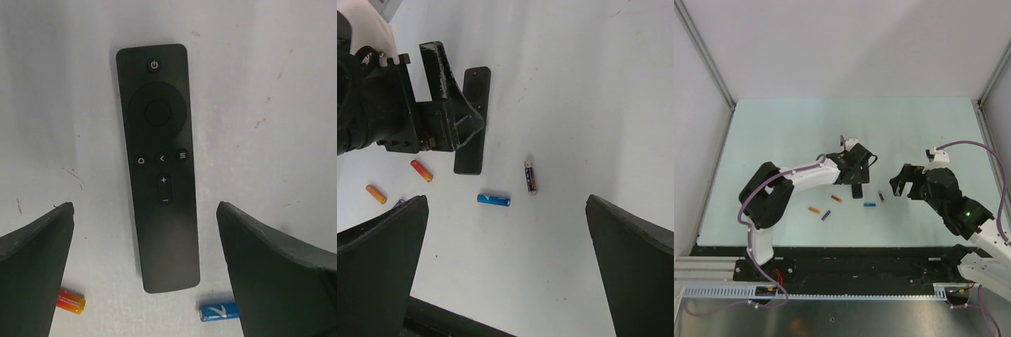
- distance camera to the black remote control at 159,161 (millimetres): 157
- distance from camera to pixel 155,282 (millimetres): 178
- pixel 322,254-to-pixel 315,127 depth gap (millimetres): 94
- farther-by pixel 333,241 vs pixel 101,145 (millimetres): 47
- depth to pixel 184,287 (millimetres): 183
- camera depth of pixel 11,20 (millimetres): 137
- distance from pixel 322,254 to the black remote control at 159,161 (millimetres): 91
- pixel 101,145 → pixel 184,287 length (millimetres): 108
